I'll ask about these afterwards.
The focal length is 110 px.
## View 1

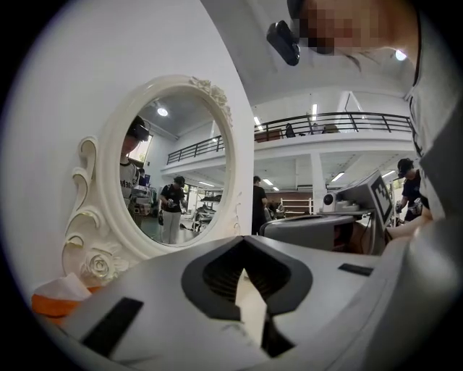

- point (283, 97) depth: 2.4 metres.
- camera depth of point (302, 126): 2.8 metres.
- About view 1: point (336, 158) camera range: 2.5 metres.
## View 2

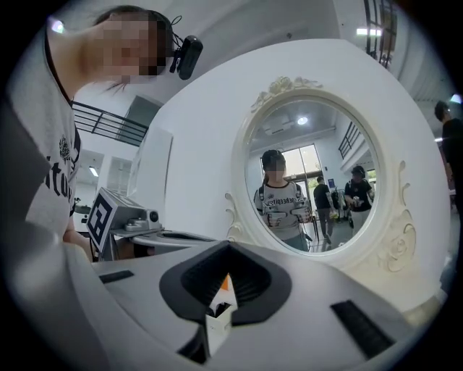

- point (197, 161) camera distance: 0.6 metres.
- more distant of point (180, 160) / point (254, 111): Point (180, 160).
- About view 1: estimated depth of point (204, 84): 0.3 metres.
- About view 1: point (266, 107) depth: 2.8 metres.
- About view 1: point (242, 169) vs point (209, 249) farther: Point (242, 169).
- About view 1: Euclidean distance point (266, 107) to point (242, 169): 3.2 metres.
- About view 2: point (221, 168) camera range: 0.5 metres.
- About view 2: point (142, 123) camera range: 2.6 metres.
